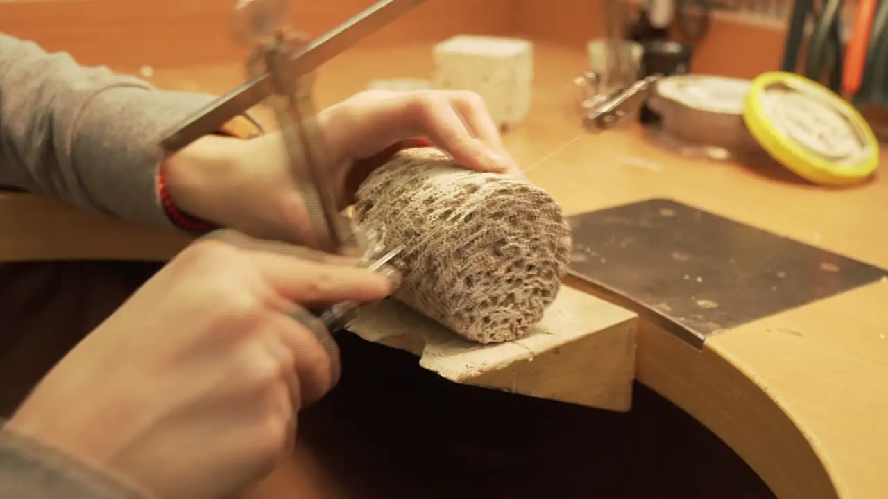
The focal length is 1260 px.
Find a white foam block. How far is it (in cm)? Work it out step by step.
Position in the image: (488, 73)
Edge pixels: (435, 45), (530, 94)
Size in pixels = sqrt((530 - 435)**2 + (94 - 45)**2) = 107 px
True size ~ 6.5 cm
Distance = focal length * true size / size in pixels = 1260 * 6.5 / 107 = 76.5 cm
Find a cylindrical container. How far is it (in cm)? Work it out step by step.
Position in the image: (468, 242)
Edge pixels: (372, 173), (549, 303)
Size in pixels = sqrt((549 - 372)**2 + (303 - 173)**2) = 220 px
True size ~ 9.0 cm
Distance = focal length * true size / size in pixels = 1260 * 9.0 / 220 = 51.5 cm
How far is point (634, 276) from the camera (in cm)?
57.6
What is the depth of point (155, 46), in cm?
96.0
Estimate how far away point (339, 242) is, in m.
0.49
